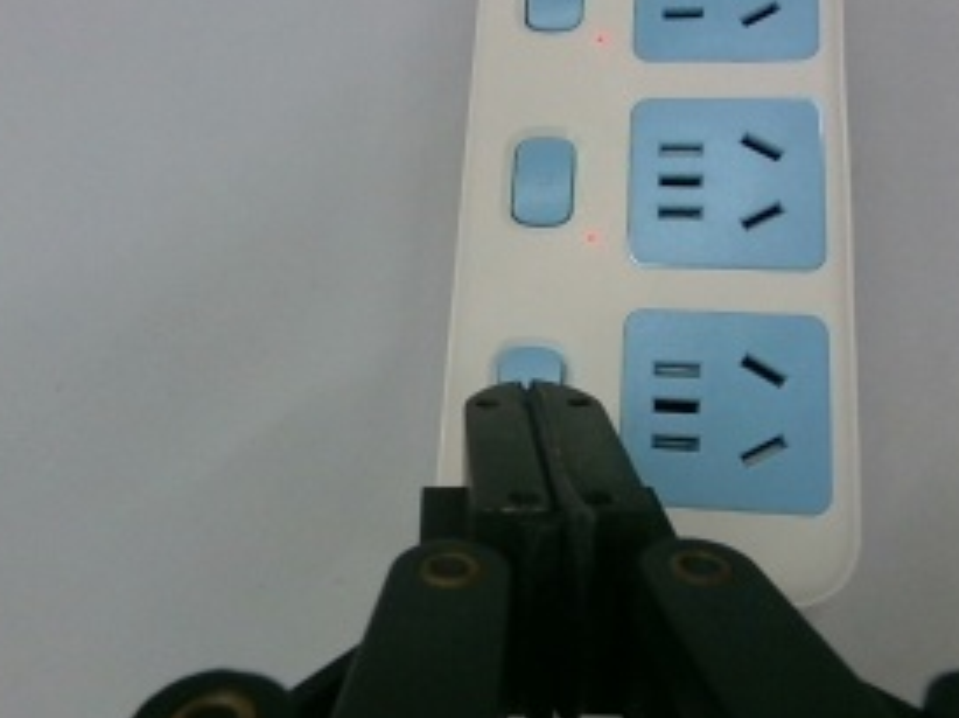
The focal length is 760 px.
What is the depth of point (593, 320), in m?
0.14
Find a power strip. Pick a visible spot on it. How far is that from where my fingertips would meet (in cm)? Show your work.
Where the fingertips would meet: pixel (530, 443), depth ≈ 11.4 cm
Power strip: pixel (652, 257), depth ≈ 13.8 cm
Forward = object depth − fingertip depth = 13.8 − 11.4 = 2.4 cm
Right of the fingertips ≈ 2.4 cm
Down from the fingertips ≈ -3.2 cm
Distance = √(forward² + right² + down²) = √(2.4² + 2.4² + (-3.2)²) = 4.7 cm
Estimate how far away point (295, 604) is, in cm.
16.2
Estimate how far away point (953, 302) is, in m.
0.16
